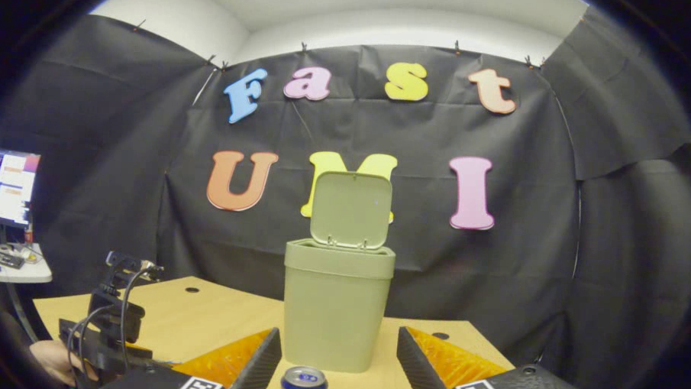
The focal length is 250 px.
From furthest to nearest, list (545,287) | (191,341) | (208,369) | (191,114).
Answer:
(191,114), (545,287), (191,341), (208,369)

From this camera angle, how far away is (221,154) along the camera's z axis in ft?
3.322

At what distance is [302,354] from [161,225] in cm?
95.8

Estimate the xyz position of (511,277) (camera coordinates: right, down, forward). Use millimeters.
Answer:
(597, 311, 670)

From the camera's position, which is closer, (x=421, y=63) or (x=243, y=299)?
(x=243, y=299)

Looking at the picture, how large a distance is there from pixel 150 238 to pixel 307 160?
0.821 meters

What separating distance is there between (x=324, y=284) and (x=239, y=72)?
1.396 metres

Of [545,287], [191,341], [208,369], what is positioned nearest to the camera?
[208,369]

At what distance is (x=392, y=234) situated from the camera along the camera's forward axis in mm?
836

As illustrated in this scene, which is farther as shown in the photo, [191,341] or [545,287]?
[545,287]

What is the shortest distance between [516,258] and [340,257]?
694mm

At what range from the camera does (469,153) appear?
824 millimetres

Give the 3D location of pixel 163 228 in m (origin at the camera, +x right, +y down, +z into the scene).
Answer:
(-0.849, 0.148, 0.895)

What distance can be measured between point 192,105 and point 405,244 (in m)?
1.342

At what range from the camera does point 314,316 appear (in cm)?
37.9

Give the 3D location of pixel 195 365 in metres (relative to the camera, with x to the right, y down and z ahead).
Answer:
(-0.074, 0.090, 0.071)

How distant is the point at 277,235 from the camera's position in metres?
0.889

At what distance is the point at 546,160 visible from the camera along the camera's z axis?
2.312 ft

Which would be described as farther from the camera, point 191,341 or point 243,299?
point 243,299

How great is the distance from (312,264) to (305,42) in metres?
1.463

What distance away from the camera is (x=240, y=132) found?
3.422 ft

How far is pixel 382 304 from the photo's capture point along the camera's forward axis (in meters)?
0.393

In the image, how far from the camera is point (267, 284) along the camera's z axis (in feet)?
2.761
